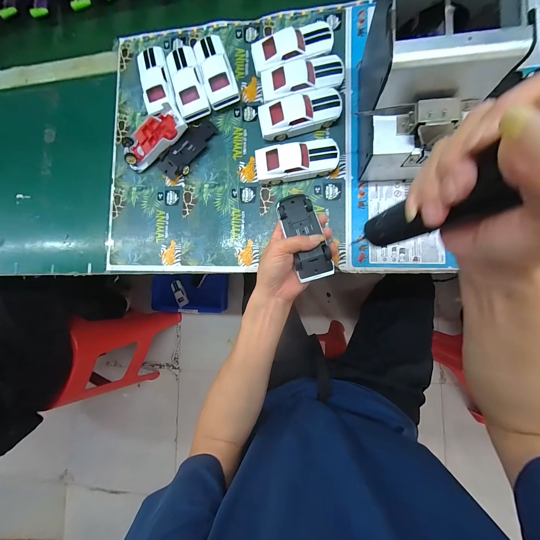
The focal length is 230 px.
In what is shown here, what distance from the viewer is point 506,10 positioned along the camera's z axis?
23.2 cm

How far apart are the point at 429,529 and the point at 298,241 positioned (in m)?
0.301

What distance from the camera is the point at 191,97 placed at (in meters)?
0.386

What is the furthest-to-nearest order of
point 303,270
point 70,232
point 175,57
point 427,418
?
point 427,418, point 70,232, point 175,57, point 303,270

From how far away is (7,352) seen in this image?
0.595 m

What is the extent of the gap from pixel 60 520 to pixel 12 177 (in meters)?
1.889

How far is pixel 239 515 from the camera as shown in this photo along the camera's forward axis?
22.6 centimetres

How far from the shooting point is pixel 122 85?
43.4 cm

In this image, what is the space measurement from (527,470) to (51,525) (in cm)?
215.9

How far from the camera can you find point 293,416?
1.246 feet

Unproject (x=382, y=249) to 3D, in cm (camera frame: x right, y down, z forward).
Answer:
(17.6, -3.1, 35.6)

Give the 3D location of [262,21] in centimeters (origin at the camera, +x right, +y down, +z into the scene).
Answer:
(-1.3, -43.7, 40.1)

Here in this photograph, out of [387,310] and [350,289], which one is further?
[350,289]

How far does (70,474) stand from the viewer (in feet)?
4.153

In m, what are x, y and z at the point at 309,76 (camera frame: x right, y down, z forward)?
(0.062, -0.303, 0.358)

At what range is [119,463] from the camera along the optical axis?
52.03 inches

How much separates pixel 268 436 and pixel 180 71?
1.992 feet

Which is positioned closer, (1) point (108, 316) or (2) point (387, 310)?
(2) point (387, 310)

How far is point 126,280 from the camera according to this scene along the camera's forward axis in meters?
0.971

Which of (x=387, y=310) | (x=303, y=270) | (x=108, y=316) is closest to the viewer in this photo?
(x=303, y=270)

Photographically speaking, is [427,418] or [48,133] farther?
[427,418]

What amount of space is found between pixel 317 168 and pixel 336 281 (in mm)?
766

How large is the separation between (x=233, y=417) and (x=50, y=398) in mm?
739
